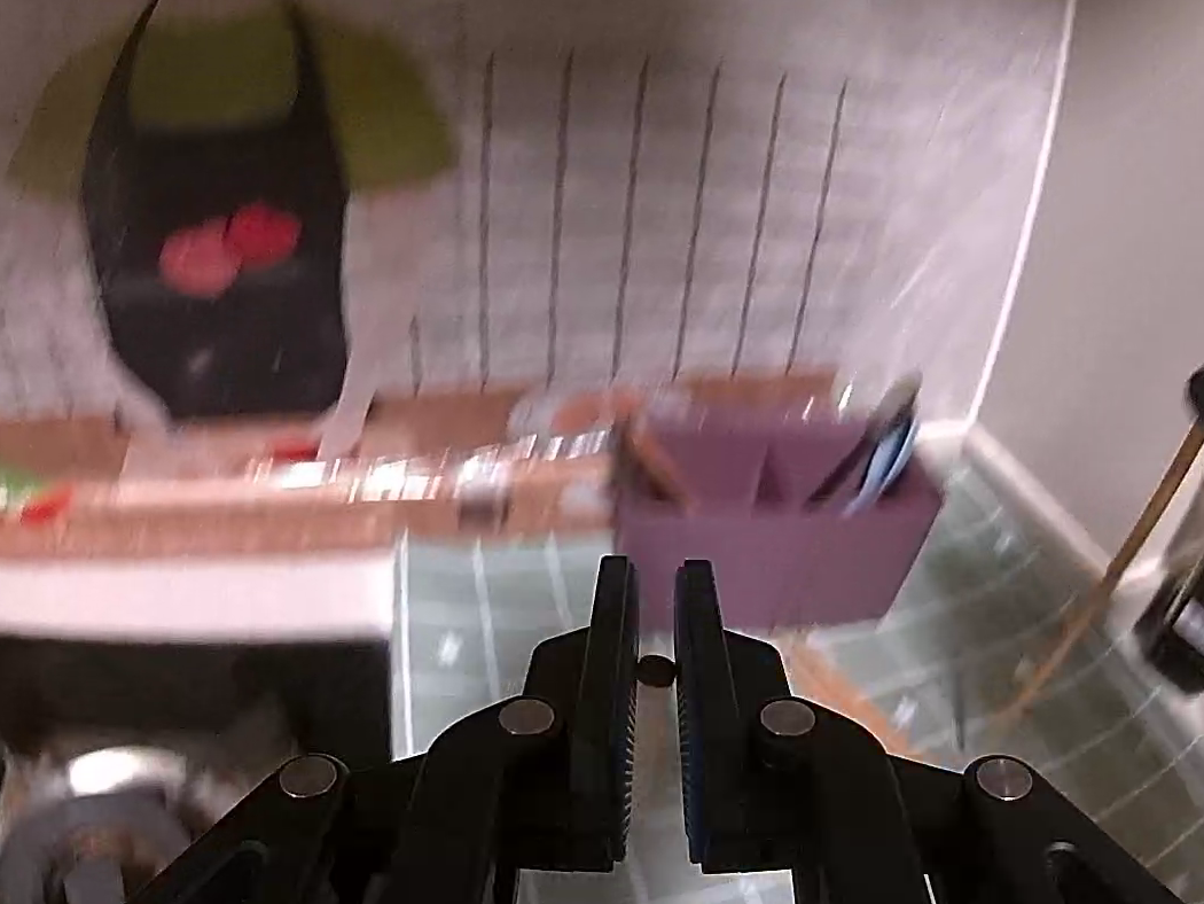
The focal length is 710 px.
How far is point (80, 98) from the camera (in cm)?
25.8
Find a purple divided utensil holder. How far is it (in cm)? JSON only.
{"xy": [791, 561], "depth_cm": 38.4}
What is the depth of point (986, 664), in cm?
39.4
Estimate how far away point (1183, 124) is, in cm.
31.6
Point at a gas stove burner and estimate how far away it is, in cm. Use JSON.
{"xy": [129, 825], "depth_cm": 20.9}
